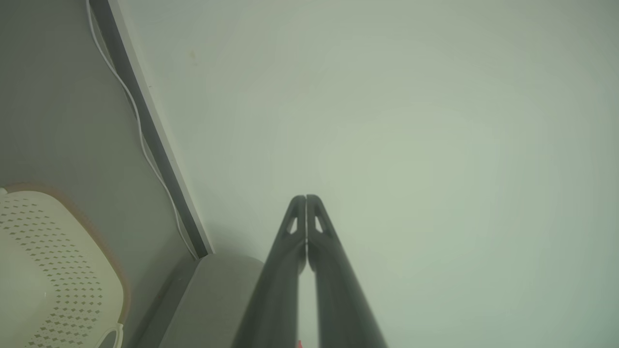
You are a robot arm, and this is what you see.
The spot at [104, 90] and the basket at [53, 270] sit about 41 cm from each other.
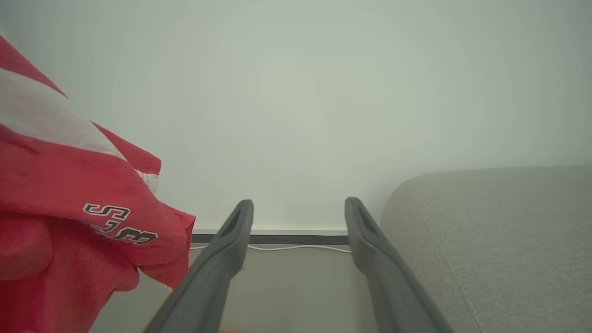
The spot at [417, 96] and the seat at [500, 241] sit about 37 cm from each other.
